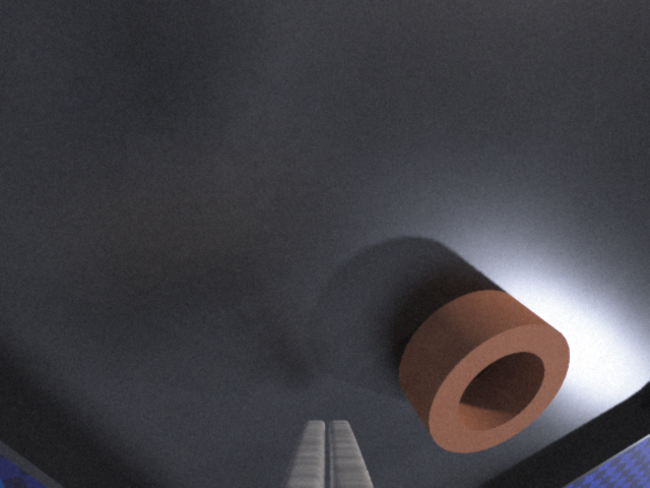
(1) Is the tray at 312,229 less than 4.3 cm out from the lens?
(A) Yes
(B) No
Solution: (B)
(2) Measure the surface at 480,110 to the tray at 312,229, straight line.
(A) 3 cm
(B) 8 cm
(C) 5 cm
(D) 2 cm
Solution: (C)
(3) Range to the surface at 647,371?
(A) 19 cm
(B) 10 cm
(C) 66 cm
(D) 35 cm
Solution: (A)
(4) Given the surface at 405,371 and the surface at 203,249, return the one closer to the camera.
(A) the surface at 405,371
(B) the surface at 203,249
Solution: (B)
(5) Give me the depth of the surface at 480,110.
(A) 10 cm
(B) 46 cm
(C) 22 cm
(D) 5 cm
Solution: (A)
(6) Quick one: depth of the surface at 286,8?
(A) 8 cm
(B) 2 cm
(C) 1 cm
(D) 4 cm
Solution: (A)
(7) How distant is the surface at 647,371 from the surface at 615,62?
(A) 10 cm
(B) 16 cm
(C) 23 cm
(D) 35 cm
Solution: (B)
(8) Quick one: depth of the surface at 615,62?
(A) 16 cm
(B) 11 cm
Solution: (B)
